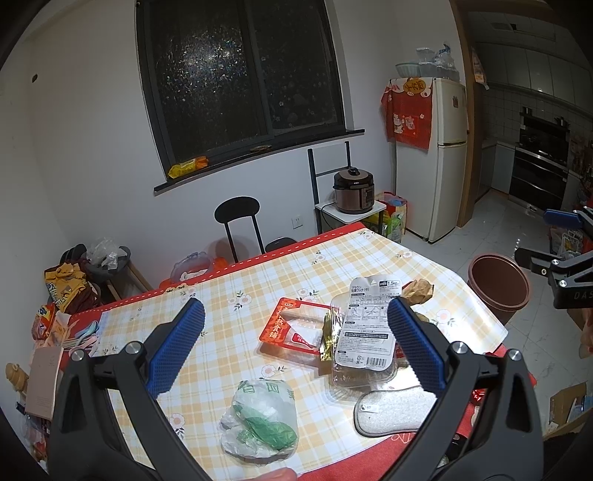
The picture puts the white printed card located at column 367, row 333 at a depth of 34.7 cm.
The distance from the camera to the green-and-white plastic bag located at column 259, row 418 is 25.9 cm.
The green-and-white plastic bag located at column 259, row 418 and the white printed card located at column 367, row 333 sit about 22.4 cm from each other.
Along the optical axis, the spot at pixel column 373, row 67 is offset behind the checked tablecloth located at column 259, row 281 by 77.5 cm.
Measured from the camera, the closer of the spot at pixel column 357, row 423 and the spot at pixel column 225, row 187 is the spot at pixel column 357, row 423.
